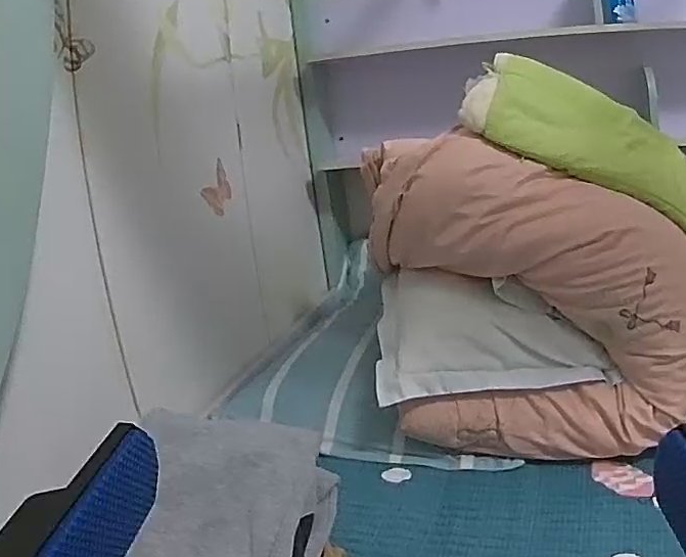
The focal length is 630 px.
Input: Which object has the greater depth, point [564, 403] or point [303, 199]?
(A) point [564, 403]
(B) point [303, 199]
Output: B
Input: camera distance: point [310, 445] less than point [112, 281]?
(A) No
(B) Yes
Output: B
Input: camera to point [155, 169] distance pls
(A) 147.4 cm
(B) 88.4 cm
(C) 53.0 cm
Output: B
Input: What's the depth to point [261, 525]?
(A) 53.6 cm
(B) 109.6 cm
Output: A
